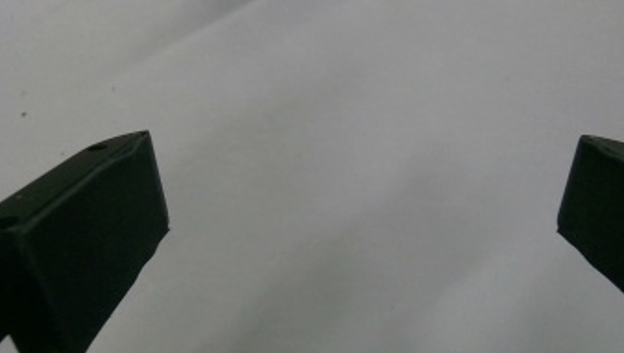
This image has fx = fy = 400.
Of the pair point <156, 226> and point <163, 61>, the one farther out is point <163, 61>.
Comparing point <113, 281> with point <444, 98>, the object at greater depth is point <444, 98>.
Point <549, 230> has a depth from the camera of six inches.
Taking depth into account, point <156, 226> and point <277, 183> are three inches apart.
